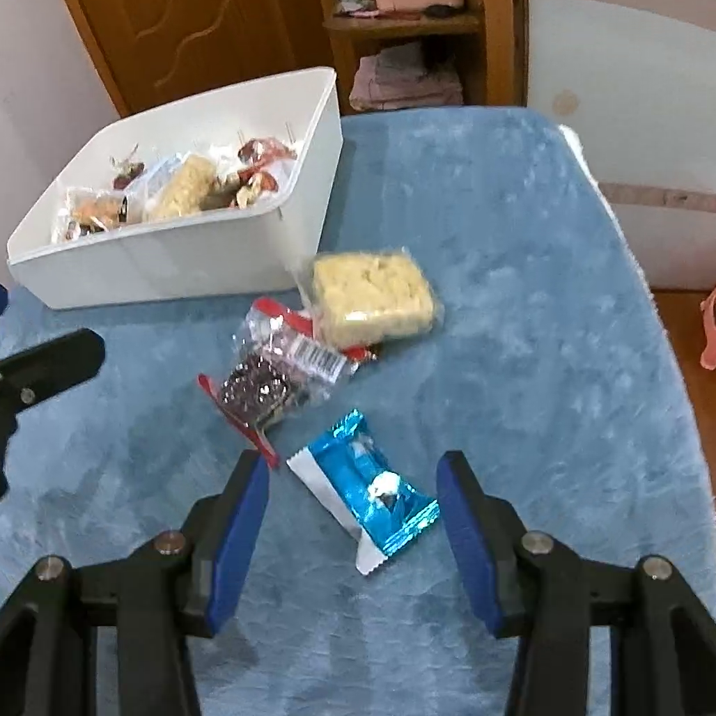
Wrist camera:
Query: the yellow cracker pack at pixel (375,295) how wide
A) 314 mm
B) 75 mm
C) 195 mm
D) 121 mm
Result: B
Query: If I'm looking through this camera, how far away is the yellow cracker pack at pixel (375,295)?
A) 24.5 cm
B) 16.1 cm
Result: A
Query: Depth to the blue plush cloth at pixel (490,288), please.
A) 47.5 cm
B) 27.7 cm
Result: B
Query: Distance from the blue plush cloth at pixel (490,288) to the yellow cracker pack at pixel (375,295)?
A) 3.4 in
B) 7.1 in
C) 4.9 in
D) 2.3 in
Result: A
